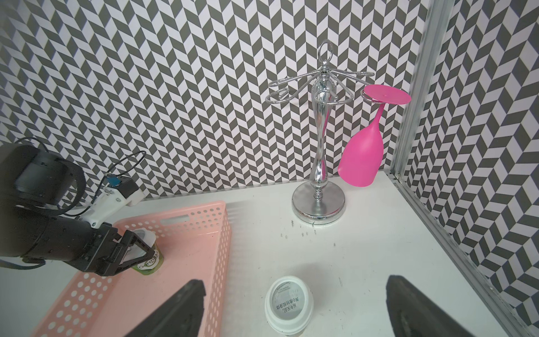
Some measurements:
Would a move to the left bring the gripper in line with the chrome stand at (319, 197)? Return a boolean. False
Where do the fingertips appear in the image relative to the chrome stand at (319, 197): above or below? Below.
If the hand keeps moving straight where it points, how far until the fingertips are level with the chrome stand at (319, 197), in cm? Roughly 37 cm.
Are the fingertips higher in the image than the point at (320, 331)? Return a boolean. True.
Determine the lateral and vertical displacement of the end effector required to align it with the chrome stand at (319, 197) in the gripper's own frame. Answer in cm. Right by 9 cm and down by 18 cm.
